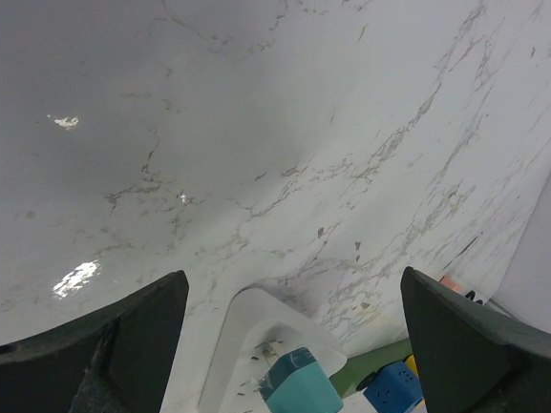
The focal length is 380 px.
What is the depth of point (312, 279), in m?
0.317
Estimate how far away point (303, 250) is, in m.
0.280
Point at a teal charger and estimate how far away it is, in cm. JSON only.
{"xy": [298, 393], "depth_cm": 22.5}
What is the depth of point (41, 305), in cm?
17.0
